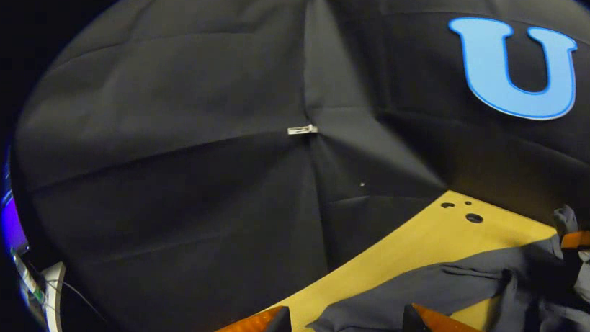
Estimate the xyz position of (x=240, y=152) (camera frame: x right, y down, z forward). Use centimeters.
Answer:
(-16.2, -4.9, 67.0)

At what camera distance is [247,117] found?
667mm

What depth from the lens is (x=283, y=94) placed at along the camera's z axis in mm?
707

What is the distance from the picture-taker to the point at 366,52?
685 millimetres

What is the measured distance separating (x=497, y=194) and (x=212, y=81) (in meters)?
0.931

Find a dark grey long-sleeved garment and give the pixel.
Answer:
(555, 302)

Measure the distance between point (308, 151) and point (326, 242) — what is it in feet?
1.285

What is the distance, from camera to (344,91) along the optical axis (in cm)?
75.4

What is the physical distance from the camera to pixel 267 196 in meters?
0.723

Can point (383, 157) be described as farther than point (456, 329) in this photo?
Yes

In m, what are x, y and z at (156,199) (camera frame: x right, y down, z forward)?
(-0.397, 0.083, 0.564)

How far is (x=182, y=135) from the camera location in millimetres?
584

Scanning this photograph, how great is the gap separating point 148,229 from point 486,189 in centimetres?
103.1

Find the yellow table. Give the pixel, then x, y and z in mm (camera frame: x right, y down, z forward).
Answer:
(390, 246), at (206, 198, 441)

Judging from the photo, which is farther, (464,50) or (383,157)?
(383,157)

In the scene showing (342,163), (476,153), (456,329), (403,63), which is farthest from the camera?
(342,163)

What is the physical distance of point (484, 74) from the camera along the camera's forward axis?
0.394 m

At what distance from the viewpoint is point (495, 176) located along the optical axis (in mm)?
486

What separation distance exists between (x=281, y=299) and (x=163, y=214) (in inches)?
22.58
